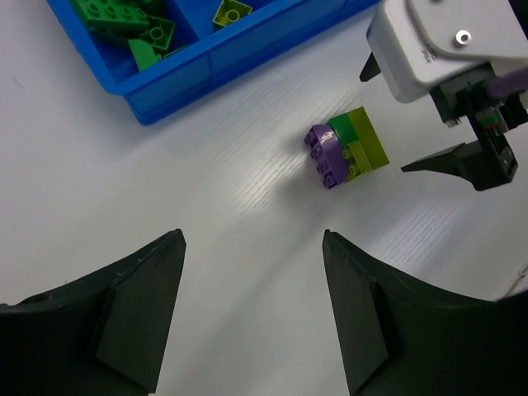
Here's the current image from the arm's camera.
Q: Going sideways from the left border of the picture to the purple lego located at column 322, row 139, would the path cross the green lego located at column 114, row 14's horizontal position?
A: yes
Q: In a horizontally flipped copy of this photo, which side of the green lego located at column 114, row 14 would the purple lego located at column 322, row 139 be on: right or left?
A: left
